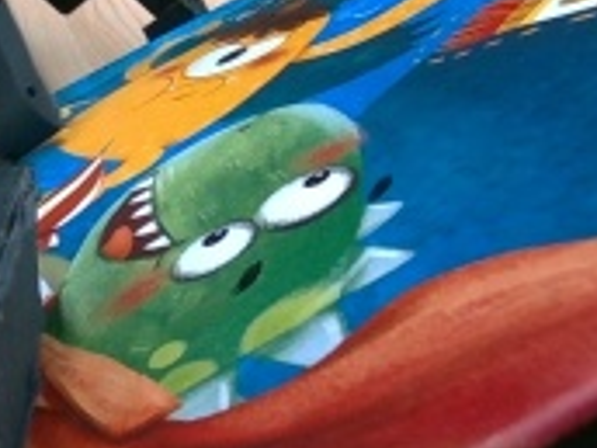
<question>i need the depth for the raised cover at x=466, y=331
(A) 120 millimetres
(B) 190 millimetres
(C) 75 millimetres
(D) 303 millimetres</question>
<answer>C</answer>
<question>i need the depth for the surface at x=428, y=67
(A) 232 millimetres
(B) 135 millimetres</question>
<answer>B</answer>
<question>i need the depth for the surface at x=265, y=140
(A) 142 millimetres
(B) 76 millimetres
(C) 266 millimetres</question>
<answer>A</answer>
